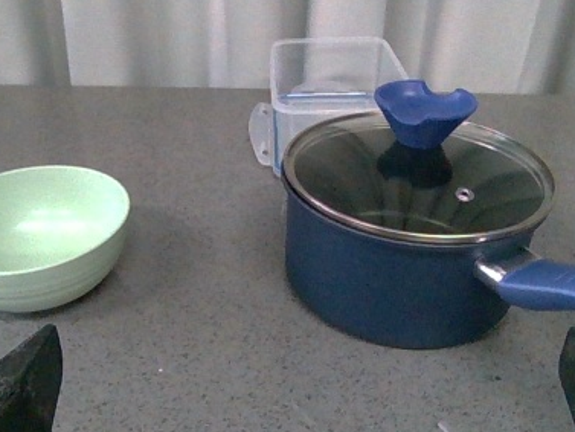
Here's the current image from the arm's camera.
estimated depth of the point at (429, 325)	35.4 cm
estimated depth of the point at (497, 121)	68.5 cm
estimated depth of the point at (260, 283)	42.1 cm
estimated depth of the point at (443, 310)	34.6 cm
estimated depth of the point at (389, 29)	73.3 cm
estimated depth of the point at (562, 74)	78.3 cm
